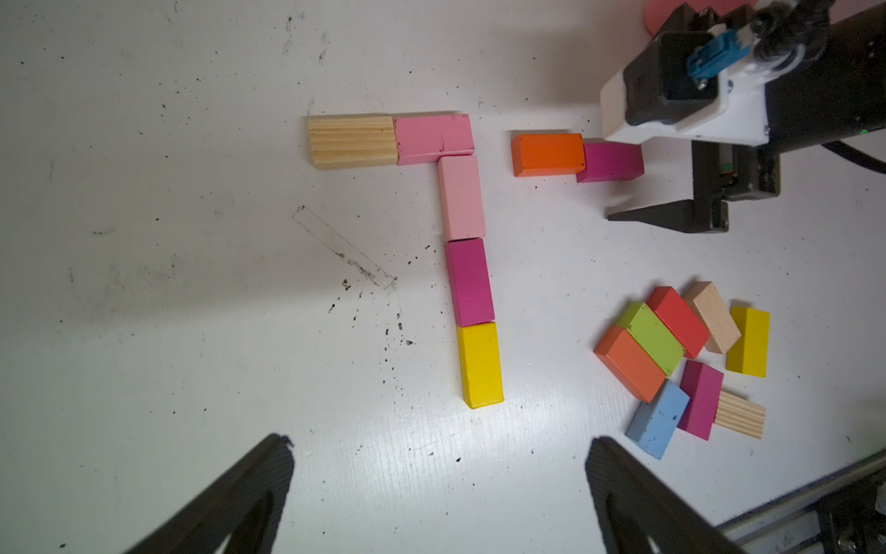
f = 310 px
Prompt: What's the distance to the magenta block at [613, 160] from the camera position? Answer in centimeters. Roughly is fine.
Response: 27 cm

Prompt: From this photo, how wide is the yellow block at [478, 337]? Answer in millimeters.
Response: 30 mm

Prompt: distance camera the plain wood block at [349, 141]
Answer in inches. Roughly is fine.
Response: 9 in

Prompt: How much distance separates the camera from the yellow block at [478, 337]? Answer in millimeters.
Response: 236 mm

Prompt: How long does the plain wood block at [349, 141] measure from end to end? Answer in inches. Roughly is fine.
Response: 2 in

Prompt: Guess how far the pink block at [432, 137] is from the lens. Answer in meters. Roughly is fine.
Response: 0.23 m

